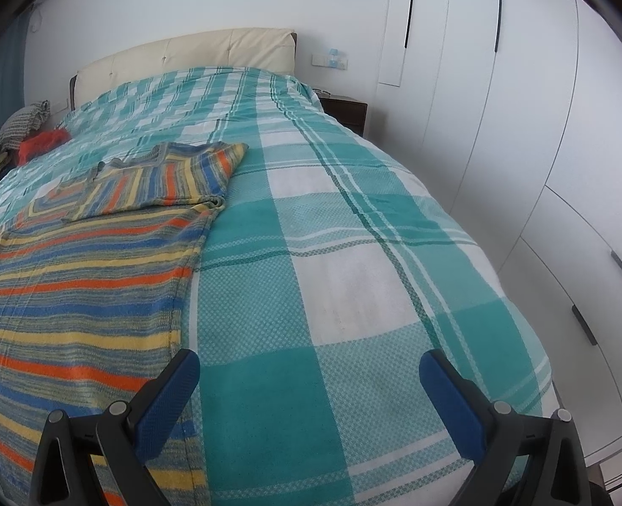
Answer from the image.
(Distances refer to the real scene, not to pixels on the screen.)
Input: distance the point at (x=199, y=266) and the point at (x=327, y=491)
A rough figure will do.
Output: 178 millimeters.
Input: From the viewpoint of this shot, is the point at (x=196, y=122) under 1000 millimeters away? True or false?
Output: True.
Input: Estimate the real-world distance between the point at (x=508, y=311) and the point at (x=123, y=92). A rough figure will do.
Output: 1933 millimeters.
Input: Let me know the depth of the point at (x=327, y=491). A rough figure will do.
Output: 88 millimeters.
Input: How do the point at (x=129, y=207) and the point at (x=199, y=266) compare, which is closer to the camera?
Output: The point at (x=199, y=266).
Input: Need depth of the point at (x=143, y=177) from the camera. A rough figure will do.
Output: 311 millimeters.
